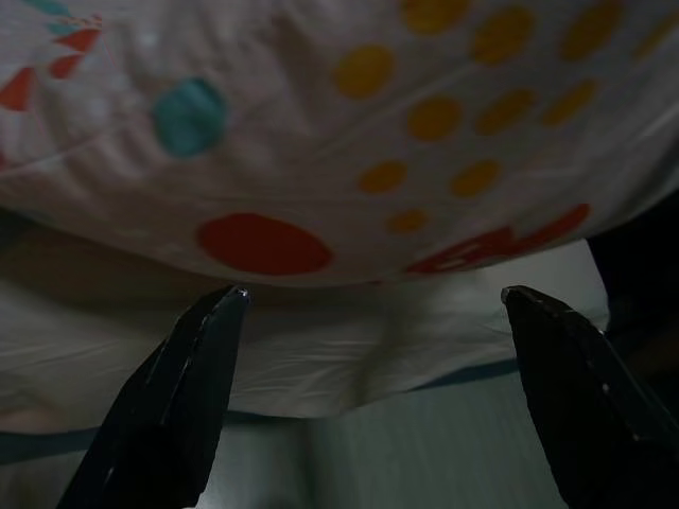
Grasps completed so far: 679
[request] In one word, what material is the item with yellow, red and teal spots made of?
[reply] Fabric
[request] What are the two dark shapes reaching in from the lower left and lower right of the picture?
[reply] They are the fingers of the gripper.
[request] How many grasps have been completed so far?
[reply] 679 grasps
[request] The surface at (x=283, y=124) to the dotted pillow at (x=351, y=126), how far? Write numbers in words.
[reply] Twenty-one millimetres
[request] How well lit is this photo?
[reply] The photo is dim and poorly lit.
